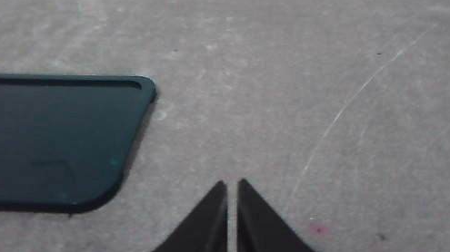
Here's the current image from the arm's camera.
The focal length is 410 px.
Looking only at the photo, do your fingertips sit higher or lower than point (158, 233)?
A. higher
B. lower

A

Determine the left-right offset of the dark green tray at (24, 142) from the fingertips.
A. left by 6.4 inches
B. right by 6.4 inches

A

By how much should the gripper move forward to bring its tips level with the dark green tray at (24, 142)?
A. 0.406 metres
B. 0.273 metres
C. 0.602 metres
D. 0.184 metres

D

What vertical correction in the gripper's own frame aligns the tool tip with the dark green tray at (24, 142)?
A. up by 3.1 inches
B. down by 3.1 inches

B

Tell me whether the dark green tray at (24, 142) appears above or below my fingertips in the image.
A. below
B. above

B

